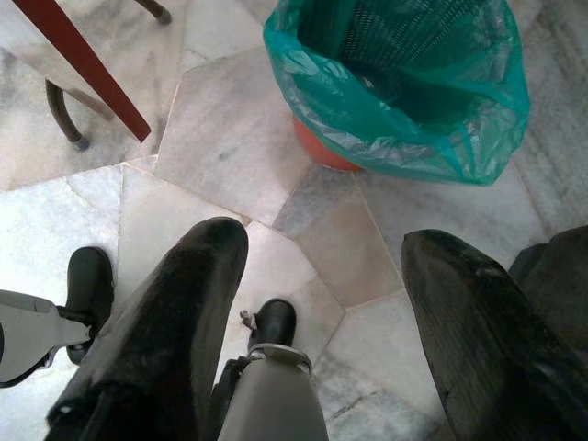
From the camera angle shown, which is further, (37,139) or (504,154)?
(37,139)

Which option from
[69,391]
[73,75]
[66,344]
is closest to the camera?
[69,391]

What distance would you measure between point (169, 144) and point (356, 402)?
0.558 meters

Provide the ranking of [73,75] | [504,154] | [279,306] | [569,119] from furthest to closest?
1. [569,119]
2. [279,306]
3. [504,154]
4. [73,75]

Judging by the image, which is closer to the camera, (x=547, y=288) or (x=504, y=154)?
(x=504, y=154)

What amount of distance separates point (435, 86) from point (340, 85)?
0.605 feet

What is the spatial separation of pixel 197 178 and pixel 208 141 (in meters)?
0.069

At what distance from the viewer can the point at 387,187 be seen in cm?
66.7

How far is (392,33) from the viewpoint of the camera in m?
0.538

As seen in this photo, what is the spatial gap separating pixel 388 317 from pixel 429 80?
39.2cm

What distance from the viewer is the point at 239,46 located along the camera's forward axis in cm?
67.9

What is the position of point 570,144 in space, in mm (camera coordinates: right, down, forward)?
(542, -137, 694)

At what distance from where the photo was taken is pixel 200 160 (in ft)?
2.159

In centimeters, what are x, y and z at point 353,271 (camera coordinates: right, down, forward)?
(11.5, 9.8, 65.1)

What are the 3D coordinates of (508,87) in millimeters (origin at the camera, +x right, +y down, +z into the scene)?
(239, -139, 393)

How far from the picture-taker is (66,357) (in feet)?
2.033

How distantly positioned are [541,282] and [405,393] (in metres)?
0.288

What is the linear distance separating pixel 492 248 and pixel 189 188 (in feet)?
1.837

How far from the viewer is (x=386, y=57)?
0.585 meters

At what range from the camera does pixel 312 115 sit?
39.6cm

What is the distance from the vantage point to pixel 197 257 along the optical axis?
72 millimetres

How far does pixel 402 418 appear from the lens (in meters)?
0.631

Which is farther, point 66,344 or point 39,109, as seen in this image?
point 39,109
